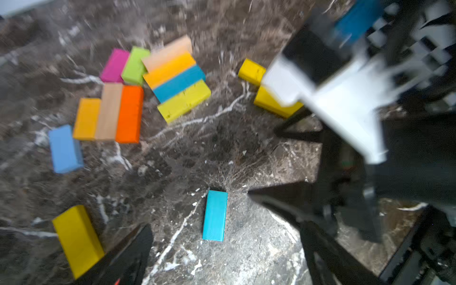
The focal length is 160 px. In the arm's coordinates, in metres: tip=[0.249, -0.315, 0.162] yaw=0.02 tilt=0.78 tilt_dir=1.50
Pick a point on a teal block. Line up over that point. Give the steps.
Teal block: at (214, 214)
Spot straight below the gripper: (215, 207)
Error right in the image ≈ 0.000 m
Error up in the image ≈ -0.009 m
Image right, in the arm's axes = (cos(yaw), sin(yaw)) = (cos(0.02), sin(0.02)) = (1.000, 0.020)
Image up, in the arm's axes = (-sin(yaw), cos(yaw)) = (-0.020, 1.000)
Move = error right * image right + error up * image up = 0.000 * (1.000, 0.020) + (-0.009) * (-0.020, 1.000) = (0.000, -0.009) m
Goal = tip + move = (0.249, -0.315) + (0.000, -0.009) = (0.249, -0.324) m
Length of the move = sqrt(0.000^2 + (-0.009)^2) = 0.009 m
Already lined up (within 0.02 m)? 0.009 < 0.02, so yes
